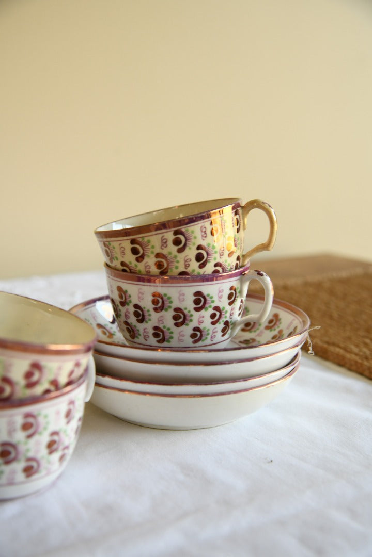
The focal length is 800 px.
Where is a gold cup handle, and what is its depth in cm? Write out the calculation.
Pixel: (271, 232)
Endpoints: (246, 264), (261, 200)
Apparent span = √((261 − 246)² + (264 − 200)²) = 66 px
Physical span ≈ 3.8 cm
Distance from the camera = focal length × physical span / apparent span = 800 × 3.8 / 66 = 46.1 cm
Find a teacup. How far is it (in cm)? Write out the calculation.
Pixel: (184, 238)
Endpoints: (101, 249), (276, 226)
Apparent span = √((276 − 101)² + (249 − 226)²) = 177 px
Physical span ≈ 9.8 cm
Distance from the camera = focal length × physical span / apparent span = 800 × 9.8 / 177 = 44.3 cm
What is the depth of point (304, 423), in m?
0.435
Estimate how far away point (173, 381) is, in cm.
40.7
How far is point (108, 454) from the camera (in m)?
0.398
